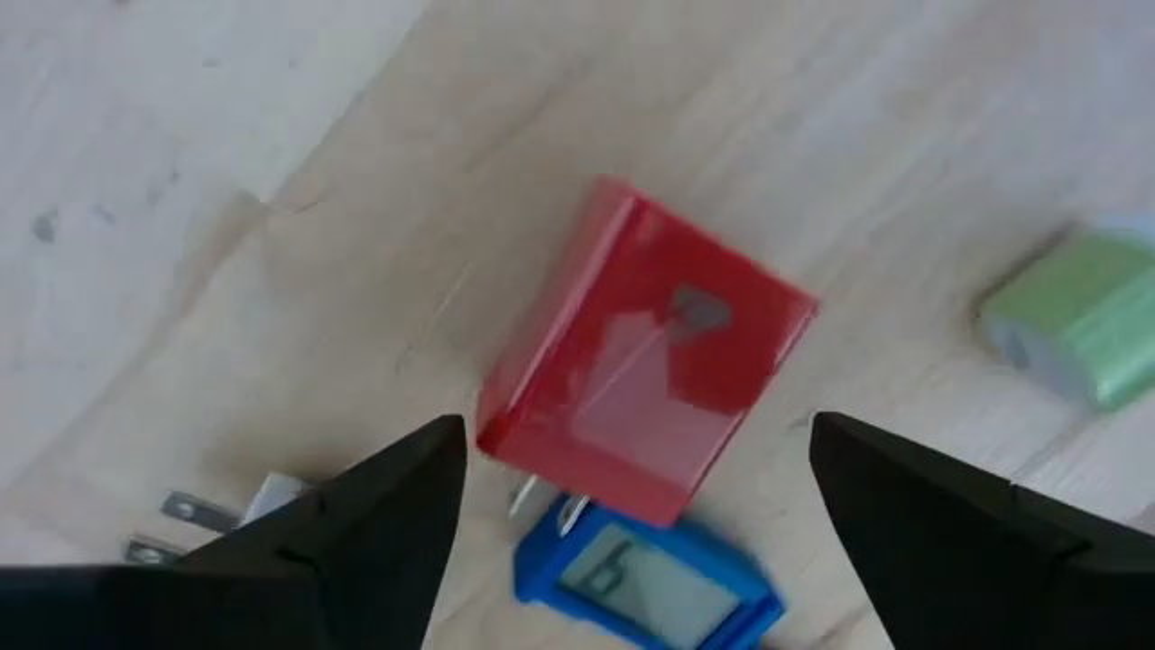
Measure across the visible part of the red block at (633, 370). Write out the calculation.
Actual size ~ 5.2 cm
Endpoints: (564, 488), (712, 237)
Size in the image = sqrt((712 - 564)**2 + (488 - 237)**2) = 291 px
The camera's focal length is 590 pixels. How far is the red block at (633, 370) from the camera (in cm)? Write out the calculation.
Distance from the camera = focal length * actual size / size in the image = 590 * 5.2 / 291 = 10.5 cm
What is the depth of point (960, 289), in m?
0.14
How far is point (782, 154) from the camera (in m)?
0.13
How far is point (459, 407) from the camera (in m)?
0.14
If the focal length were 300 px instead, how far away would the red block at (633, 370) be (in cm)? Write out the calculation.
Distance from the camera = focal length * actual size / size in the image = 300 * 5.2 / 291 = 5.4 cm
